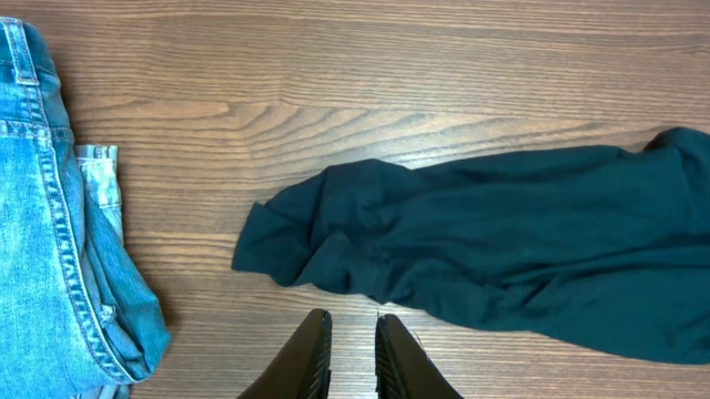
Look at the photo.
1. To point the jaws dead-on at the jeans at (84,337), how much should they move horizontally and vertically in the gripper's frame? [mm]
Move the gripper 186 mm to the left and 121 mm down.
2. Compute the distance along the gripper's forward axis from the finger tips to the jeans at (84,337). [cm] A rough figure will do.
That'd be 11 cm.
